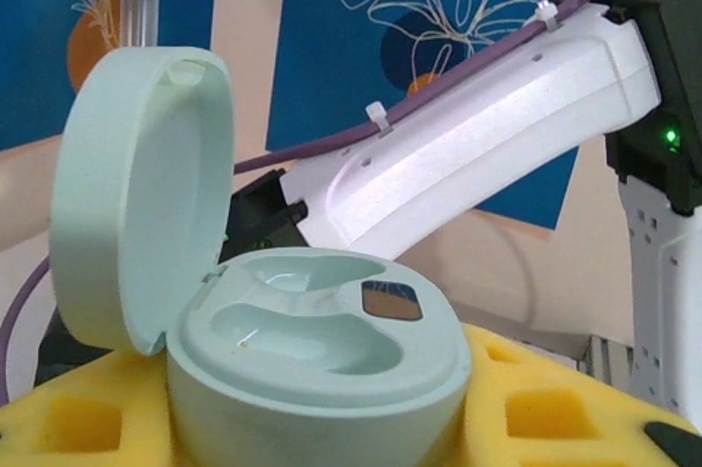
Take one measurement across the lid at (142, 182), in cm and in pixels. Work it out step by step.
True size ≈ 3.8 cm
Edges: (119, 347), (162, 47)
Size in the image = √((162 - 119)² + (347 - 47)²) = 303 px
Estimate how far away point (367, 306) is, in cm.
8.1
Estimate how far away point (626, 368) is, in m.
0.68
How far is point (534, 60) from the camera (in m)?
0.27
